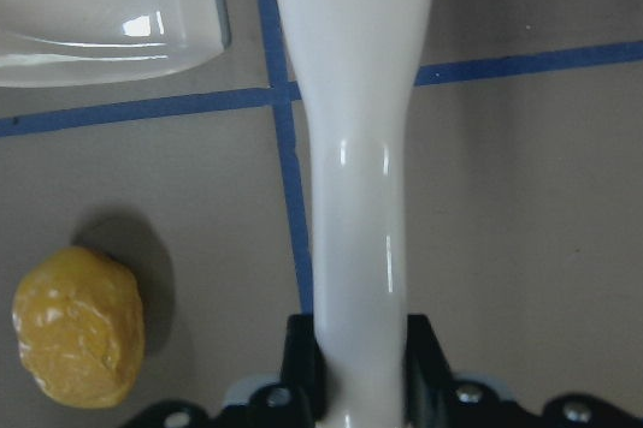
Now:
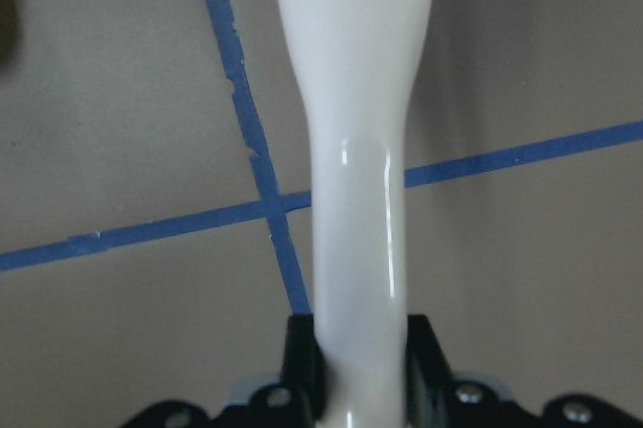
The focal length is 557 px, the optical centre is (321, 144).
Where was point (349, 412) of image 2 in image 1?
moved
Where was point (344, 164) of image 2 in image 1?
moved
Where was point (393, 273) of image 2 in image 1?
moved
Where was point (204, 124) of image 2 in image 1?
hidden
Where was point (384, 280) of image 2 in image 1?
moved
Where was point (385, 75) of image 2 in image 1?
moved
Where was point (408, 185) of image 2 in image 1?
out of view
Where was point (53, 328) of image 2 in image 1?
out of view
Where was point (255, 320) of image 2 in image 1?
out of view
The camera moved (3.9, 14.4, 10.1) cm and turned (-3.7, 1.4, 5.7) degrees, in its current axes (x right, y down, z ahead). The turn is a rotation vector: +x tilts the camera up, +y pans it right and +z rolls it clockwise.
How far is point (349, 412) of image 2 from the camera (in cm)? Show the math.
In image 1: it moved, so can't triangulate
Depth by eye ≈ 13.9 cm
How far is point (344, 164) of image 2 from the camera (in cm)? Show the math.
In image 1: it moved, so can't triangulate
Depth by eye ≈ 13.7 cm
